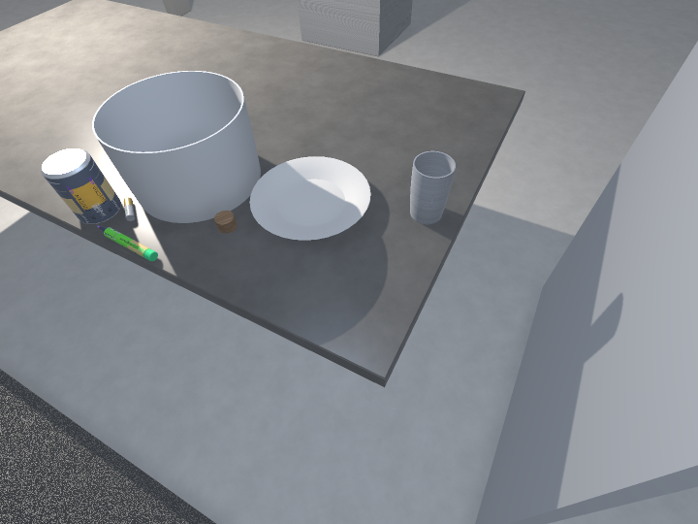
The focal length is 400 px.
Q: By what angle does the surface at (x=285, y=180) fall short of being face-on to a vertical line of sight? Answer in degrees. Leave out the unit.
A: 21
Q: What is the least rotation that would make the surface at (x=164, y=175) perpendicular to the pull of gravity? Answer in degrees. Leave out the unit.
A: 89
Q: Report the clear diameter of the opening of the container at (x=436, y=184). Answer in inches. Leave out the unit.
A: 2.3
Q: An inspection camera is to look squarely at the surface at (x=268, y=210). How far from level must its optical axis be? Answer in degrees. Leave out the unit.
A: 68
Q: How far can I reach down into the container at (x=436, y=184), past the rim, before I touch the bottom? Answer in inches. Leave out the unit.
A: 3.9
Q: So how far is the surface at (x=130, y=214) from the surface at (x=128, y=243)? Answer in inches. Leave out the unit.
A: 2.7
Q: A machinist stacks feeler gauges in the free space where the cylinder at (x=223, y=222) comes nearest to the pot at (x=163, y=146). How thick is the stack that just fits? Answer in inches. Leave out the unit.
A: 0.6
